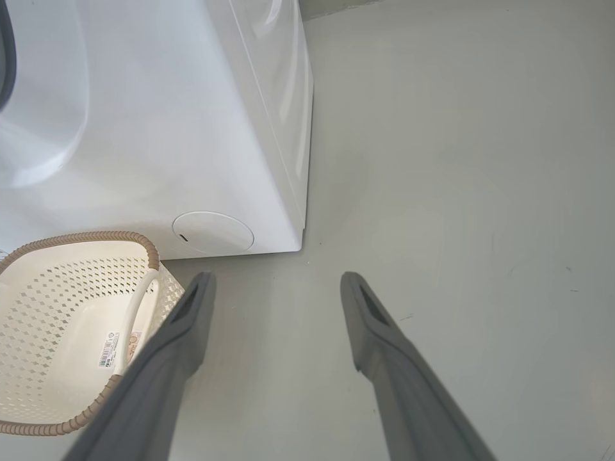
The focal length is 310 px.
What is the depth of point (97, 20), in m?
0.199
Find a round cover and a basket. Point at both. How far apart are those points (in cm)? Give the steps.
Round cover: at (211, 232), depth ≈ 41.6 cm
Basket: at (50, 320), depth ≈ 47.7 cm
Offset in the image plane ≈ 29.6 cm
Depth offset = 47.7 - 41.6 = 6.1 cm
Total distance = √(offset in the image plane² + depth offset²) = √(29.6² + 6.1²) = 30.2 cm
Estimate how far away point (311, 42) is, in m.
0.743
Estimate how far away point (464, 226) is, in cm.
39.5
